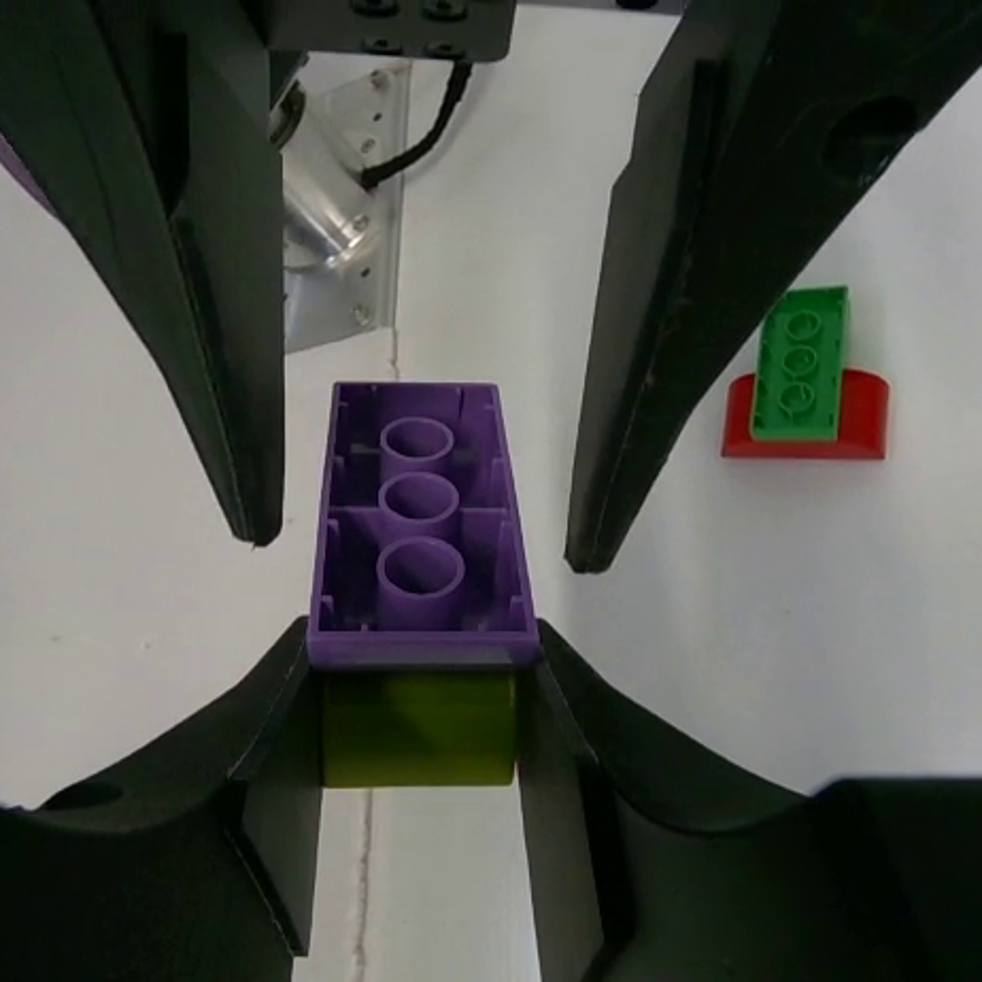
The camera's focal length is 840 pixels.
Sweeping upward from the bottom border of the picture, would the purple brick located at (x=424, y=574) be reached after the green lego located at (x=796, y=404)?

No

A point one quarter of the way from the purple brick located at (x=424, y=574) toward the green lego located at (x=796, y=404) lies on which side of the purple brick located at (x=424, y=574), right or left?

Right

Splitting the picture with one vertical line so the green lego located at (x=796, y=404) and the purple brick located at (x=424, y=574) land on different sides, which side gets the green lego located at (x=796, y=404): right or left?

Right

